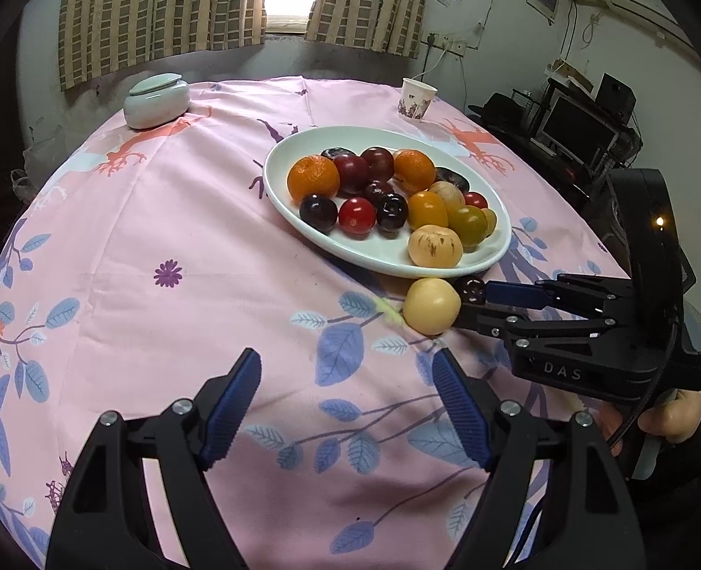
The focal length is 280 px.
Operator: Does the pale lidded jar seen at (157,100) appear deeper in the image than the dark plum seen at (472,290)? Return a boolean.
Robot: true
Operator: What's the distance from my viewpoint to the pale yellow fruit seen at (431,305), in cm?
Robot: 17.7 cm
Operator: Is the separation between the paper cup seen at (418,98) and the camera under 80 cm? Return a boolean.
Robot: true
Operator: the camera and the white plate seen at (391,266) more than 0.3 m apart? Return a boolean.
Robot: false
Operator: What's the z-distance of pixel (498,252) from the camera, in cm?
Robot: 21.3 cm
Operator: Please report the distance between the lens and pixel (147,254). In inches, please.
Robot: 7.5 in
